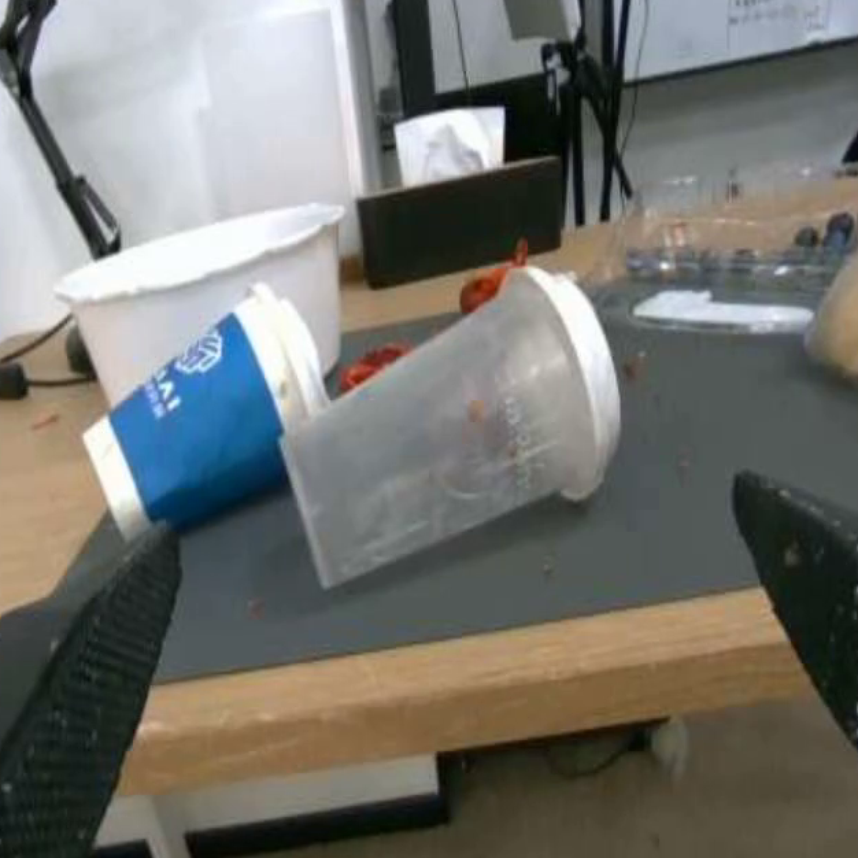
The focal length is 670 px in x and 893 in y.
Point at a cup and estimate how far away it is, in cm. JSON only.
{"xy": [494, 418], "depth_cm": 29.1}
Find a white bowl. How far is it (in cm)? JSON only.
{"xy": [143, 302], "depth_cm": 44.1}
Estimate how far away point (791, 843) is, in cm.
107.9
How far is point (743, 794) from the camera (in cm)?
115.7
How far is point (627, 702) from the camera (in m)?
0.25
